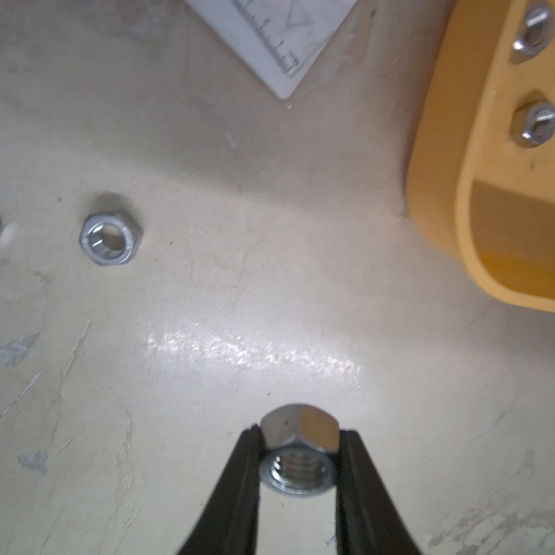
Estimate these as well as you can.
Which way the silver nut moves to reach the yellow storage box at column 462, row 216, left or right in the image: right.
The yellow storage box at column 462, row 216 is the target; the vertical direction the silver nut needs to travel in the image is up.
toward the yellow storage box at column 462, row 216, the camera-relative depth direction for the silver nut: farther
